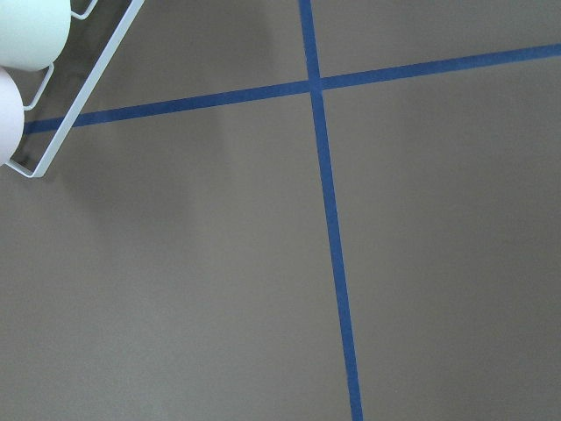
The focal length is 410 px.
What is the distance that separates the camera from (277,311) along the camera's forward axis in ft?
1.18

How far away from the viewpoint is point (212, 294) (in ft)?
1.18

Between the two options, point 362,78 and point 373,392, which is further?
point 373,392

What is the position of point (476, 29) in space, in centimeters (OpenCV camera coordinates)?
(15.9, -14.9, 33.1)

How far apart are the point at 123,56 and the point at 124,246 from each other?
0.16 metres

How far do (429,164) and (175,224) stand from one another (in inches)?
8.75

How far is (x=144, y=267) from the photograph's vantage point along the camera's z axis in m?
0.36

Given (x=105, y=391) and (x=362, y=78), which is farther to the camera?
(x=105, y=391)

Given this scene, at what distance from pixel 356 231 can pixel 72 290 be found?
25.7cm

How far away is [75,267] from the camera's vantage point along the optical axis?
36.1 centimetres

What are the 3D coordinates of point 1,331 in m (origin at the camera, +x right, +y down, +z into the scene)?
(-0.254, 0.108, 0.369)

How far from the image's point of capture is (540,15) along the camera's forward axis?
328mm

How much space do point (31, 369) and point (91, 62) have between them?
28.0 centimetres

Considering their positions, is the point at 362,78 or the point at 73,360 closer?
the point at 362,78

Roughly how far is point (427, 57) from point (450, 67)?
2.1 cm

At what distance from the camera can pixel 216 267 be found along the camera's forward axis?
35.7cm

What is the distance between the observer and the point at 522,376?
360mm

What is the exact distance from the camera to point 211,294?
0.36m

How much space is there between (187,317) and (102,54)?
23.5 cm

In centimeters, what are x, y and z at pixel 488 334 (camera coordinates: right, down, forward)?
(18.2, 10.7, 35.7)

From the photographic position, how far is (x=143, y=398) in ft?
1.22
